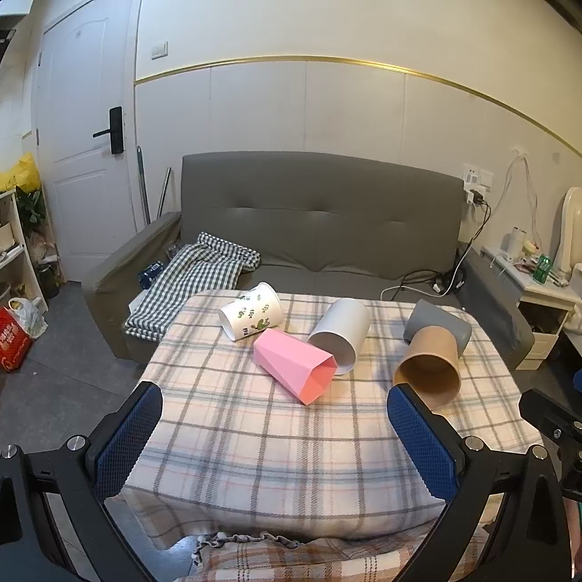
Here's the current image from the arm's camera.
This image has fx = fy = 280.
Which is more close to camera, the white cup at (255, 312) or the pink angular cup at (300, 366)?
pink angular cup
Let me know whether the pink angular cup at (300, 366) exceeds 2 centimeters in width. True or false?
True.
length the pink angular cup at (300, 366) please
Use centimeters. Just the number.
10.9
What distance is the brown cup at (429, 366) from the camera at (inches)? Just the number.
14.0
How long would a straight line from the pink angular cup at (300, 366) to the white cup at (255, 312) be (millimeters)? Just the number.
127
